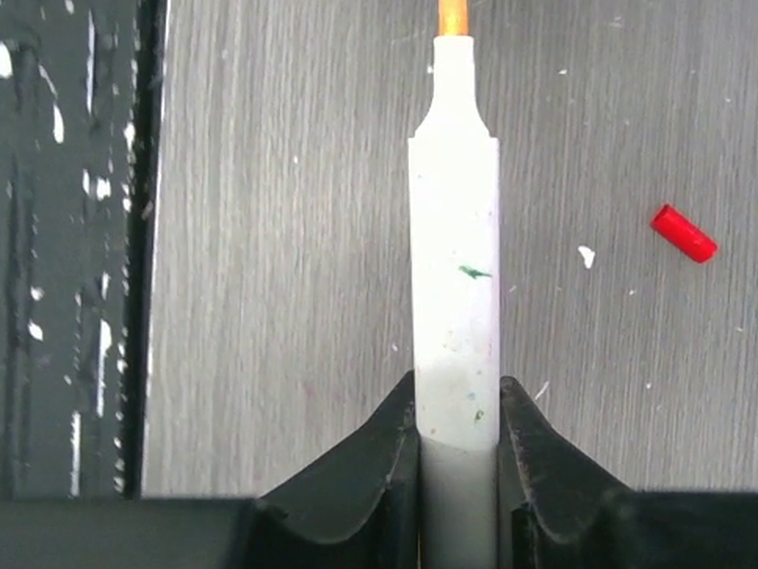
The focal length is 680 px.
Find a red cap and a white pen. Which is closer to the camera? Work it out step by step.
Red cap: pixel (671, 221), depth ≈ 30.3 cm
White pen: pixel (453, 146), depth ≈ 9.2 cm
Depths: 9.2 < 30.3
Closer to the camera: white pen
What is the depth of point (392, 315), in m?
0.304
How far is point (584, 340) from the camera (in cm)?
31.3
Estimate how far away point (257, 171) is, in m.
0.293
